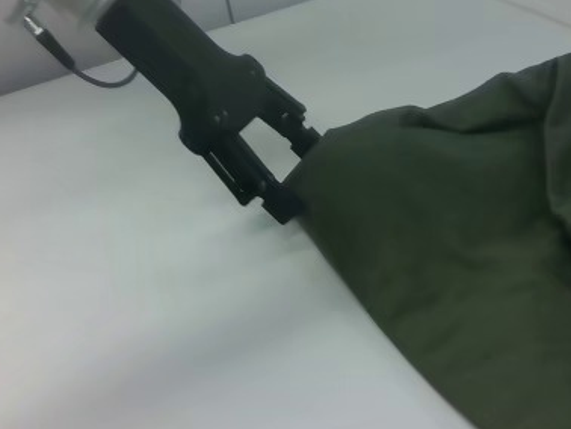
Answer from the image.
Operator: Distance of pixel (x=453, y=230) from the lens in millimeters? No need to be exact. Format: JSON
Robot: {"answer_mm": 495}
Operator: What's the distance between pixel (x=162, y=384) and pixel (x=224, y=117) in millimeters? No need to be exact. Format: JSON
Robot: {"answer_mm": 143}
Operator: In this picture, how far from the camera is pixel (x=228, y=333) in millimeters? No need to be exact. Format: JSON
Robot: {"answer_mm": 469}
